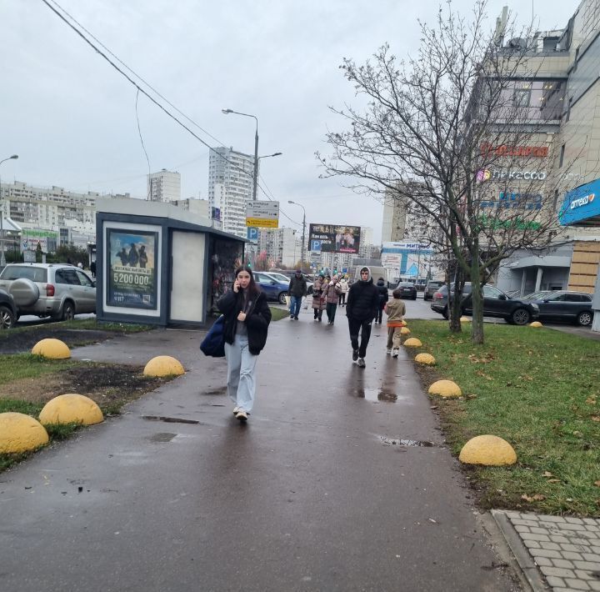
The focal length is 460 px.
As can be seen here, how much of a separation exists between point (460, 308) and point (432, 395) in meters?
7.52

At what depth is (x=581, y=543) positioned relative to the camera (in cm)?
286

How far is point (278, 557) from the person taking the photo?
2.68 meters

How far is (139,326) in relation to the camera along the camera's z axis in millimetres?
11633

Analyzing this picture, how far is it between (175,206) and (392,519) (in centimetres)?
1011

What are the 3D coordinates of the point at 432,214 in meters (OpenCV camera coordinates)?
(3.30, -2.02, 11.34)

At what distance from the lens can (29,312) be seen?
12.0m

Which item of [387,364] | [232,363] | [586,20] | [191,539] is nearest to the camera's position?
[191,539]

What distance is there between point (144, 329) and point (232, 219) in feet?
83.4

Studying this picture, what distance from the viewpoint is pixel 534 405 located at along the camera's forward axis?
591cm

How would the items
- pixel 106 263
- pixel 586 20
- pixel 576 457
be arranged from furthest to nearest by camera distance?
pixel 586 20 > pixel 106 263 > pixel 576 457

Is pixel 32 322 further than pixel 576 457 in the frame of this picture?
Yes

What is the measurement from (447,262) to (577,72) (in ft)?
93.8

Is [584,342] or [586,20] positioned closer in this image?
[584,342]

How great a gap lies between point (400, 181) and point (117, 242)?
7278 mm

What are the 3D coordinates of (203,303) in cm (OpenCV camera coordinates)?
(-247, 18, 1172)

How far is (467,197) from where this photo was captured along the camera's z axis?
1090 cm

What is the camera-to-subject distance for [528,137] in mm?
11391

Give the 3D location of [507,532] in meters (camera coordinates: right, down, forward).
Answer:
(1.35, 1.53, 2.96)

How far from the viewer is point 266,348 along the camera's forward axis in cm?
1006

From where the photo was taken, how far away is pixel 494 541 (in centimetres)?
291

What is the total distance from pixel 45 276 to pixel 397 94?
10255mm

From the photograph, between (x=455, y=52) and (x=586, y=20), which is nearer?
(x=455, y=52)
